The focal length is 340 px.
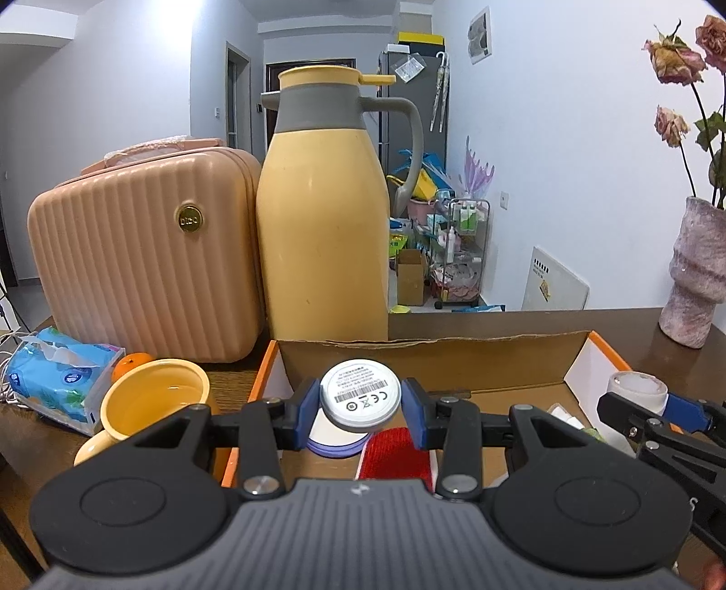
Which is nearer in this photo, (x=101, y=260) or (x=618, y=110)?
(x=101, y=260)

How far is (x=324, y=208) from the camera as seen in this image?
0.958ft

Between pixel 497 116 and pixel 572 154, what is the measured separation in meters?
0.760

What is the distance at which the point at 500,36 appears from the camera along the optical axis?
4.229 feet

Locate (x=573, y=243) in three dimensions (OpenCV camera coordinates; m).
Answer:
(0.776, -0.218, 1.054)

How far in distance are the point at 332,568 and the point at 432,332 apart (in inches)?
16.29

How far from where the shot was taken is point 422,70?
7.518 ft

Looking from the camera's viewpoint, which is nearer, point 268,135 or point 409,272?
point 409,272

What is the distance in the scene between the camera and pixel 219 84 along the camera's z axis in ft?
7.951

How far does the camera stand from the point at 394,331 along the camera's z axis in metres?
0.439

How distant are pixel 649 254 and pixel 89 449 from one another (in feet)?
3.691

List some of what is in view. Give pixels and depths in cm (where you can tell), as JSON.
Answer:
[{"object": "yellow mug", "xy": [150, 409], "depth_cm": 24.4}, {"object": "open cardboard box", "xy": [422, 359], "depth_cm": 30.9}, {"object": "yellow thermos jug", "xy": [325, 213], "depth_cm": 29.4}, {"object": "round white disc", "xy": [361, 397], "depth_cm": 13.7}, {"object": "purple-rimmed round lid", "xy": [334, 440], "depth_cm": 26.9}, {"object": "tissue pack", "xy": [59, 372]}]

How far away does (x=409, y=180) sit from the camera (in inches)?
12.91

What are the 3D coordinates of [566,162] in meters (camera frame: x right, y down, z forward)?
(0.770, -0.525, 1.027)

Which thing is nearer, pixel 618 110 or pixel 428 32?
pixel 618 110

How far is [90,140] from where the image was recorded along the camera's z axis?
192.6 cm

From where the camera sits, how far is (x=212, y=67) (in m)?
2.184

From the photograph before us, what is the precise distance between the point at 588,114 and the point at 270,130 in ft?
13.713
